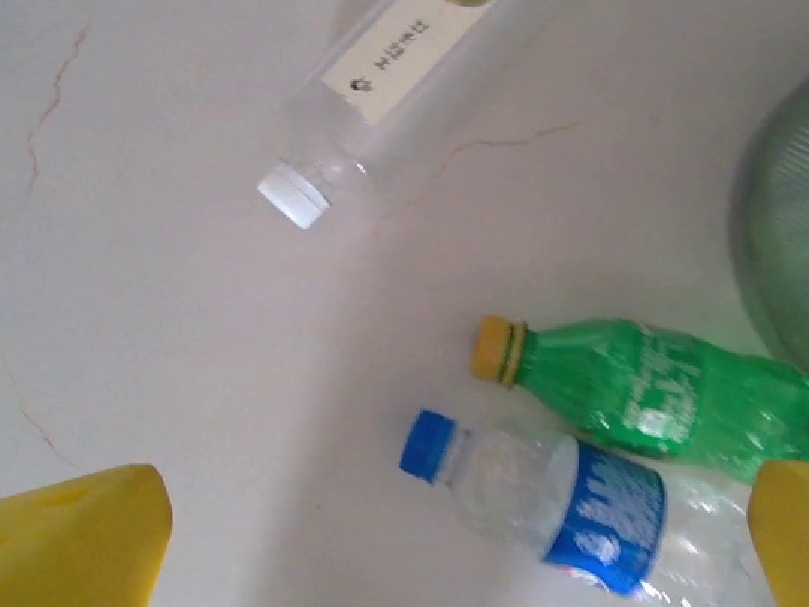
If objects are stored in an array ordered by image column, with index 0 at the left, which gets index 0: the green bottle at 651,392 or the translucent whitish plastic bottle at 376,111?
a) the translucent whitish plastic bottle
b) the green bottle
Answer: a
If a detector's box for the green bottle at 651,392 landed squarely on the translucent whitish plastic bottle at 376,111, is the box displaced to the right or left of where it belongs?
a) left
b) right
Answer: a
